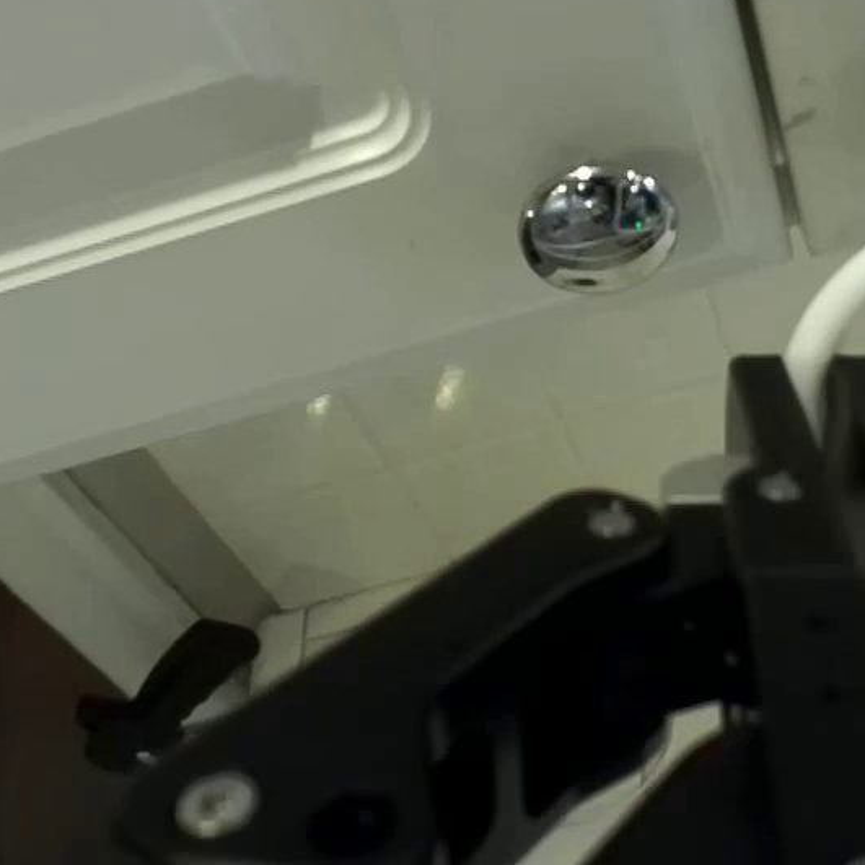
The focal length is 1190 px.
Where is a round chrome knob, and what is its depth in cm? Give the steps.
Position in the image: (597, 219)
Edges: (520, 219), (675, 240)
Size in the image = √((675 - 520)² + (240 - 219)²) = 156 px
Physical size ≈ 3.1 cm
Depth = focal length · physical size / size in the image = 1190 · 3.1 / 156 = 23.6 cm
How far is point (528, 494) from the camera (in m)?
0.786
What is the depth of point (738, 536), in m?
0.117
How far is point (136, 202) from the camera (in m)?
0.237
